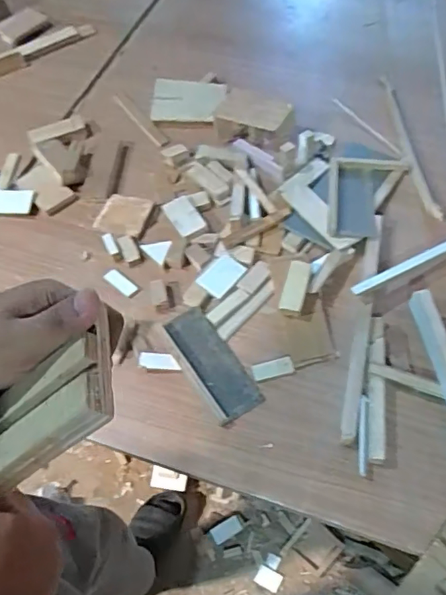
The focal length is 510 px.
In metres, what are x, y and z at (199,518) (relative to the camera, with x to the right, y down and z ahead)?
(-0.064, 0.573, 1.282)

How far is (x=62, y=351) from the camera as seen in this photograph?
1.002 feet

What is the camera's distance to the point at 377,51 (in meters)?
1.051

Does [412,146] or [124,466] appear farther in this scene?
[124,466]

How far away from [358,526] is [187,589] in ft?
2.722

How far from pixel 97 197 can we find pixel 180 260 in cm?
20.2

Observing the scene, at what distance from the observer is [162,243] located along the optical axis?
2.677ft

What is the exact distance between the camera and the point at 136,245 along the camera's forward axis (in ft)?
2.687

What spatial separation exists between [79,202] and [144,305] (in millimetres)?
246

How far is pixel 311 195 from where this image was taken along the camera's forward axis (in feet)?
2.737

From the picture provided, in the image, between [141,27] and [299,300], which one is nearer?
[299,300]

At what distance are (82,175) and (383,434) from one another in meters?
0.651

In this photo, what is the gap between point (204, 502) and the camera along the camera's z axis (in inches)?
51.40

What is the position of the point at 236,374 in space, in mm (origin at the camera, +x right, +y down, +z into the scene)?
(18, 104, 680)

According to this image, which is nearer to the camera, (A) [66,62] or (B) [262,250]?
(B) [262,250]

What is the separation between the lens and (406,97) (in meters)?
0.966

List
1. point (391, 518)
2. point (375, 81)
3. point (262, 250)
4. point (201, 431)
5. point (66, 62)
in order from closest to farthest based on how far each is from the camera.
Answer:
point (391, 518) < point (201, 431) < point (262, 250) < point (375, 81) < point (66, 62)

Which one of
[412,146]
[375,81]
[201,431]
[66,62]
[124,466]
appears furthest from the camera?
[124,466]

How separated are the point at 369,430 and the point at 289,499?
12.9cm

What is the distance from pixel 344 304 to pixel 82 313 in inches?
19.57

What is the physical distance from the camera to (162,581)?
1205mm

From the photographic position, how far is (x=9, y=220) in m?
0.888

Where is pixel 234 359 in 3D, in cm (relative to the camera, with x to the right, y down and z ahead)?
(1.7, 8.6, 69.8)
